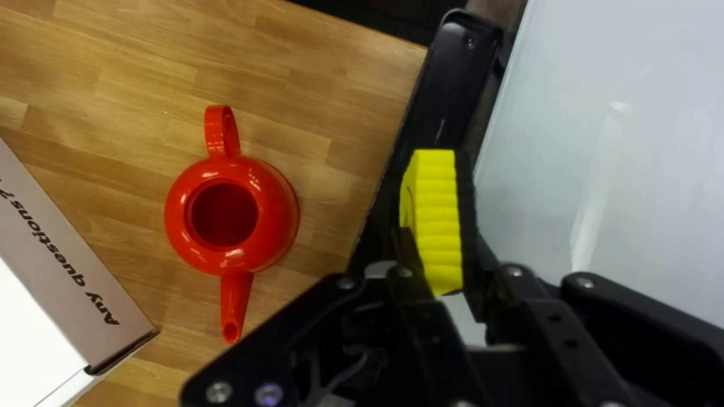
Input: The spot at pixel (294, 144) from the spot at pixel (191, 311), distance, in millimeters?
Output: It's about 190 millimeters.
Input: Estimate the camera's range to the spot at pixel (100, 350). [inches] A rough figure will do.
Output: 12 inches or so.
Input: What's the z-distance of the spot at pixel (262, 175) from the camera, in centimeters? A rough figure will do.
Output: Maybe 33 centimeters.
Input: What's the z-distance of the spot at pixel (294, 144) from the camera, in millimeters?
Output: 416 millimeters or so.
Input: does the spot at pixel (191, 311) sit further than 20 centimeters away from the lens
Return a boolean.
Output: True
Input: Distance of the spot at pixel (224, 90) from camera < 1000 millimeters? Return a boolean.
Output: True
